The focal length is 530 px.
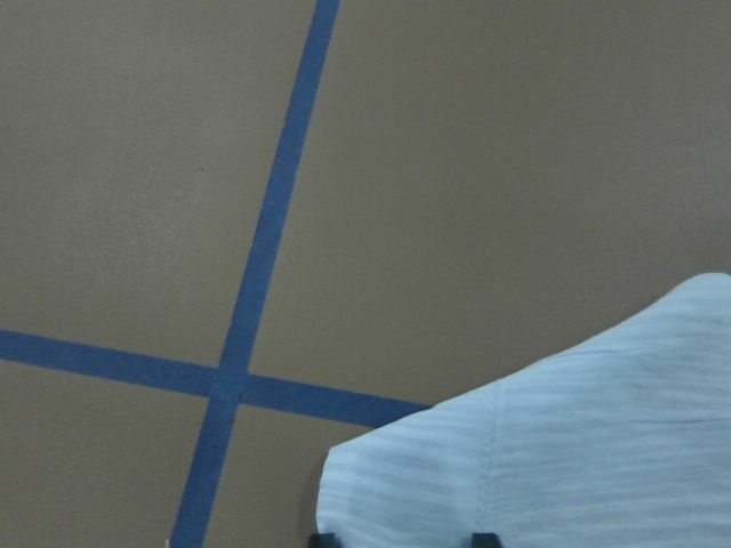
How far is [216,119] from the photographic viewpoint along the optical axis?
216mm

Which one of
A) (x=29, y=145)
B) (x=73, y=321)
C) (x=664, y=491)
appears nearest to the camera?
(x=664, y=491)

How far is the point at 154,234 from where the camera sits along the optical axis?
198mm

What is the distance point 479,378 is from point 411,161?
0.087 metres

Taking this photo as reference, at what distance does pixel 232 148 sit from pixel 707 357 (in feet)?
0.602

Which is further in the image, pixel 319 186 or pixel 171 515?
pixel 319 186

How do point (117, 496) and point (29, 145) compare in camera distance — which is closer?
point (117, 496)

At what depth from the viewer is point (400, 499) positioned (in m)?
0.160

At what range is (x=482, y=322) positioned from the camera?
18.3cm

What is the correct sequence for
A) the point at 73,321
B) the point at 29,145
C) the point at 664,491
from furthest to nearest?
1. the point at 29,145
2. the point at 73,321
3. the point at 664,491

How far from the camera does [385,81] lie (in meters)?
0.221

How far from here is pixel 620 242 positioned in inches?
7.59

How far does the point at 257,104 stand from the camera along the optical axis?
218 mm

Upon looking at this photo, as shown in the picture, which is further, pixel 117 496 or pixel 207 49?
pixel 207 49

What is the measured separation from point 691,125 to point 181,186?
20.2 cm

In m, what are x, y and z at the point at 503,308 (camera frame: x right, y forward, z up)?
(0.048, 0.185, -0.011)

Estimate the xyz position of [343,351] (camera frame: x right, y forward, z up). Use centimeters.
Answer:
(-0.8, 18.1, -2.5)

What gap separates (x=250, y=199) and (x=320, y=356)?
67mm

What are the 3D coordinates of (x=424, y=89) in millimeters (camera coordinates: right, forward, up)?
(24, 219, 77)

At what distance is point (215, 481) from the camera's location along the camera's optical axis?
167mm

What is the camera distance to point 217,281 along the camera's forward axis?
0.626ft

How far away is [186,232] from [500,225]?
0.383 feet

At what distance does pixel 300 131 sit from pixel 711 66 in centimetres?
17.2
